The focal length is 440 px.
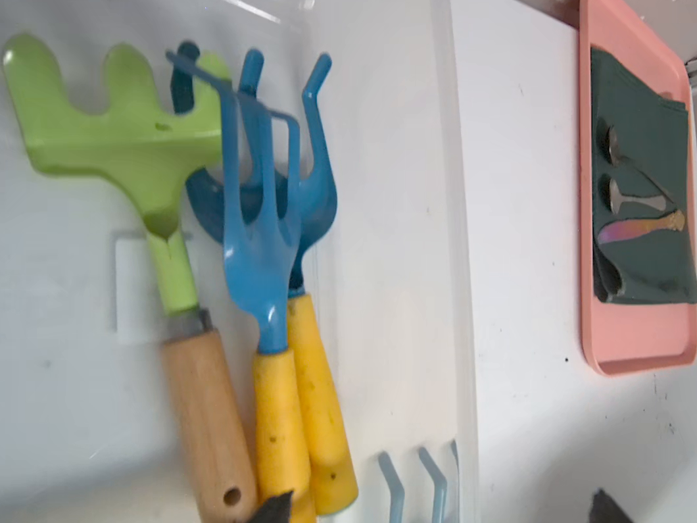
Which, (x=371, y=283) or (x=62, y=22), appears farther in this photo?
(x=371, y=283)

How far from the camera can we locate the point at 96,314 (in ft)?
0.668

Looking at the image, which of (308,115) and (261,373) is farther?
(308,115)

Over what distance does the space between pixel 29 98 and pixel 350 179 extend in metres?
0.139

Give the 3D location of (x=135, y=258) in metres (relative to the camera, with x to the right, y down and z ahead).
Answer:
(-0.086, -0.001, 0.210)

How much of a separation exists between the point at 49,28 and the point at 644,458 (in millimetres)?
569

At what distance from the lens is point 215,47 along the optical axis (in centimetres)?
23.3

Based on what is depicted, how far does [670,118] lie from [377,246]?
0.467m

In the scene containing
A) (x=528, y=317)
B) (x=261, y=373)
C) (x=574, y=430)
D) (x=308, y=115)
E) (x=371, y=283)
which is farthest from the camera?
(x=574, y=430)

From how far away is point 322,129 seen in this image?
246 millimetres

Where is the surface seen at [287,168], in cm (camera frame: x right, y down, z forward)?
(-2.9, -4.6, 24.5)

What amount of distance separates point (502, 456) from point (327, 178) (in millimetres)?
231

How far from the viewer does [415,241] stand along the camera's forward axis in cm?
28.8

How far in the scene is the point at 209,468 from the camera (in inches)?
7.52

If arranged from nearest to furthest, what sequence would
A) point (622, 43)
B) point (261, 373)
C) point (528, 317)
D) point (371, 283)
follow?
point (261, 373) < point (371, 283) < point (528, 317) < point (622, 43)

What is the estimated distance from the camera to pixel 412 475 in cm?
27.4

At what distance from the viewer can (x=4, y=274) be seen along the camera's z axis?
0.191 metres

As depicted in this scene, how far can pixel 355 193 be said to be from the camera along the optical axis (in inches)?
10.50

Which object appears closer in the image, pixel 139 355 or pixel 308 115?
pixel 139 355

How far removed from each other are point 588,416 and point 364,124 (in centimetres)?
32.1

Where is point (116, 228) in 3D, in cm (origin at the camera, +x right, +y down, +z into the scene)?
(-9.3, -1.3, 20.9)

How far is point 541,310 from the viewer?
35.1 centimetres

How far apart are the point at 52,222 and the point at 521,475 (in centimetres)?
32.6
